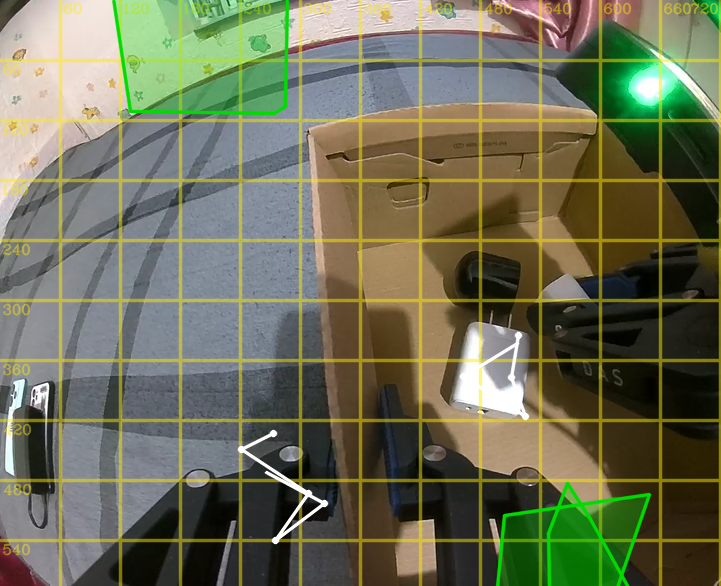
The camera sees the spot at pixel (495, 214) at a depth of 228 mm.
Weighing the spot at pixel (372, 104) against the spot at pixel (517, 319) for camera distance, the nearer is the spot at pixel (517, 319).
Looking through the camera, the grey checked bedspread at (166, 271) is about 280 mm away.
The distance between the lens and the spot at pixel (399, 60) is 491 mm.
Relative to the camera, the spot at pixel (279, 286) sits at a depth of 245 mm.
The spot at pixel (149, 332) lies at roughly 241 mm from the camera.
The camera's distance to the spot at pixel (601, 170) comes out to 167 mm.
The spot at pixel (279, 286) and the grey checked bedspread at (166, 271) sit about 146 mm from each other.
